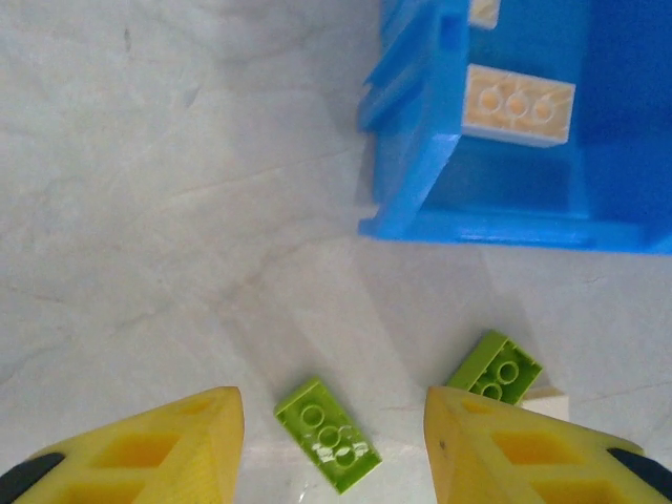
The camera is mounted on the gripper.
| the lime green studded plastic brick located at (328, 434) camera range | 0.232 m |
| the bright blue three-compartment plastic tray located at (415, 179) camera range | 0.148 m |
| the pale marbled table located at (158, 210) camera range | 0.219 m |
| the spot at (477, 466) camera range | 0.062 m |
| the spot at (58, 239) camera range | 0.212 m |
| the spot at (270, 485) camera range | 0.241 m |
